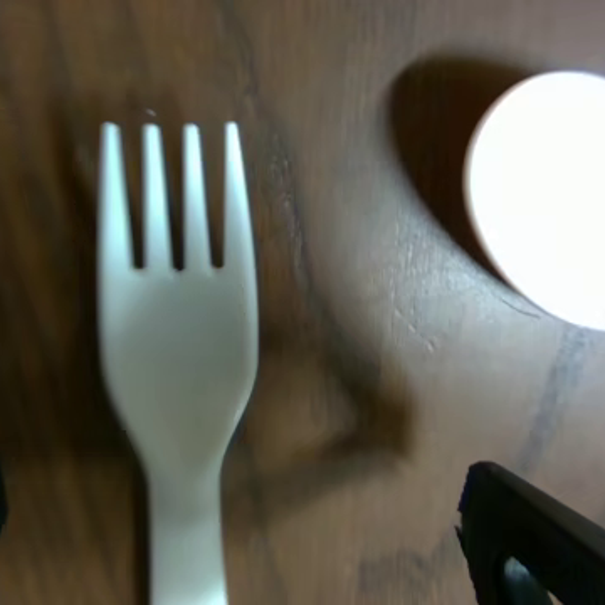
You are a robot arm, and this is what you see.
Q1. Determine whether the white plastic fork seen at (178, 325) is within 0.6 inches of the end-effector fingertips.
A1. No

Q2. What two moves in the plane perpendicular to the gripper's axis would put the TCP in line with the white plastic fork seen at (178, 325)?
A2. Left 0.008 meters / up 0.030 meters

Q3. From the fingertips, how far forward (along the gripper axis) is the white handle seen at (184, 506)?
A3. 0.005 meters

